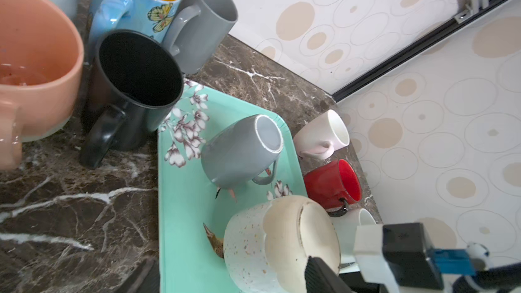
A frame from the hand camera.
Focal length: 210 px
**How far is the grey mug seen at (237, 154) from the end effector fingertips (cm)? Roughly is fine. Leave out the unit.**
17

**Is the speckled mug seen at (259, 248) less than 5 cm from the gripper's fingertips?**
No.

